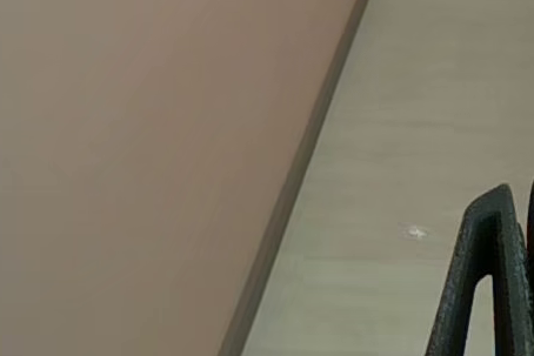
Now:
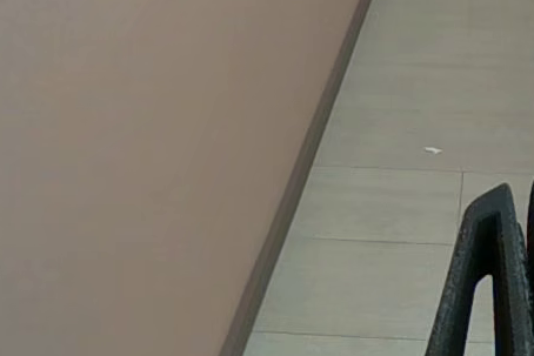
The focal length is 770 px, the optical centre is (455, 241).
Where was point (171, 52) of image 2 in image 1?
[60, 188]
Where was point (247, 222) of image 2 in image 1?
[187, 354]
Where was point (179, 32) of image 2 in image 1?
[73, 158]
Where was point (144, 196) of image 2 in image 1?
out of view
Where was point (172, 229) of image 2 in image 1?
out of view
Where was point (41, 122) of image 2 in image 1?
out of view
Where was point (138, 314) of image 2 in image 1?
out of view
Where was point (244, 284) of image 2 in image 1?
out of view
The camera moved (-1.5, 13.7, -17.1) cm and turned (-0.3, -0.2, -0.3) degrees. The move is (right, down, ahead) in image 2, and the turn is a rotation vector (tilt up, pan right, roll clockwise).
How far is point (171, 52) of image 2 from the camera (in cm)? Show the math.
Match in image 1: (60, 188)
Lens distortion: small
Corrected for the turn = (60, 188) rotated by (0.3, 0.2, 0.3) degrees = (64, 182)
Disparity in y = 182 - 52 = 130 px
Pixels from centre = 182 - 241 = -59 px
Depth = (focal length * move down - pixels from centre * move ahead) / disparity = (770 * 13.7 - (-59) * (-17.1)) / 130 = (10549 - 1008.9) / 130 = 9540.1 / 130 = 73.4 cm
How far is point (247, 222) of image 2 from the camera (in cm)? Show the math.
Match in image 1: (187, 354)
Lens distortion: small
Corrected for the turn = (187, 354) rotated by (0.3, 0.2, 0.3) degrees = (190, 348)
Disparity in y = 348 - 222 = 126 px
Pixels from centre = 348 - 241 = 107 px
Depth = (focal length * move down - pixels from centre * move ahead) / disparity = (770 * 13.7 - 107 * (-17.1)) / 126 = (10549 - (-1829.7)) / 126 = 12378.7 / 126 = 98.2 cm
